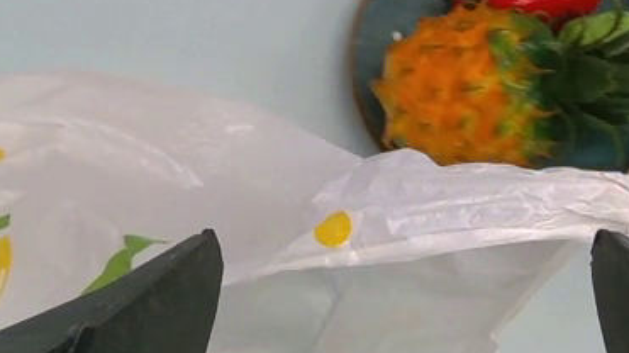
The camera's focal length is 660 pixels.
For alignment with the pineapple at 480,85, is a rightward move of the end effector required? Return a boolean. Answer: True
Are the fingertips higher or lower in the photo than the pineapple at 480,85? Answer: Lower
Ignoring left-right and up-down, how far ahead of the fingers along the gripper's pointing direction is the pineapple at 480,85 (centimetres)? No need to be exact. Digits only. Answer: 17
